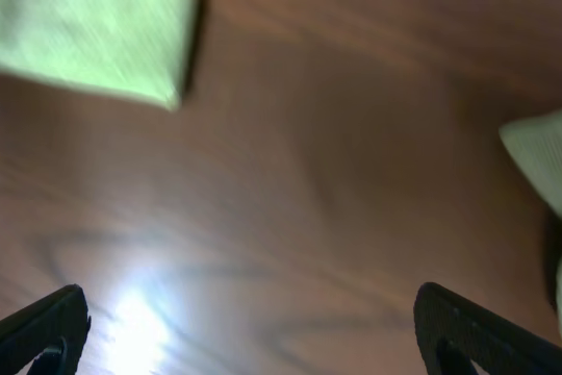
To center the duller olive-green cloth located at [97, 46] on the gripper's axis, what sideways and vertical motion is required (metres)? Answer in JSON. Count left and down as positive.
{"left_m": 0.106, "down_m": -0.062}
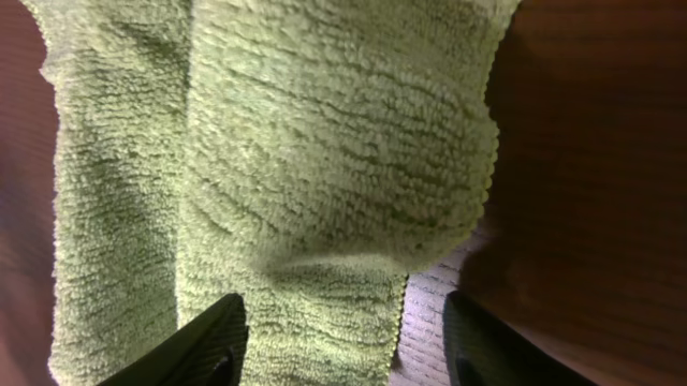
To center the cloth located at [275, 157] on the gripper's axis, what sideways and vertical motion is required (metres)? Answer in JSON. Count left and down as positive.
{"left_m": 0.013, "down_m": -0.047}
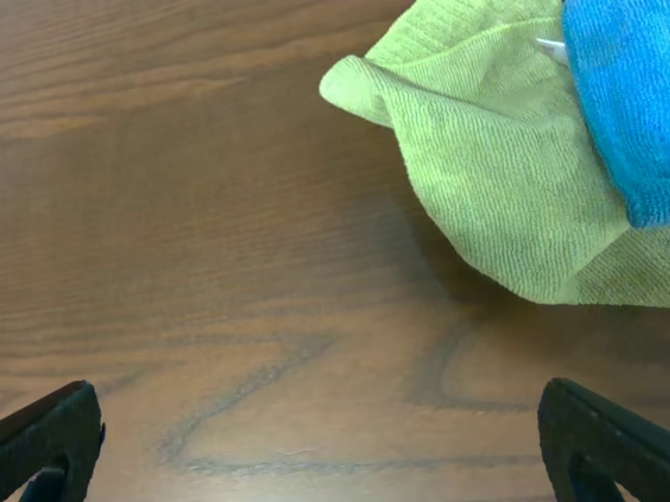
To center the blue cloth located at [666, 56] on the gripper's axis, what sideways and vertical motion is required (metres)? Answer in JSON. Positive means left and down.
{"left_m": -0.152, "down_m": -0.066}
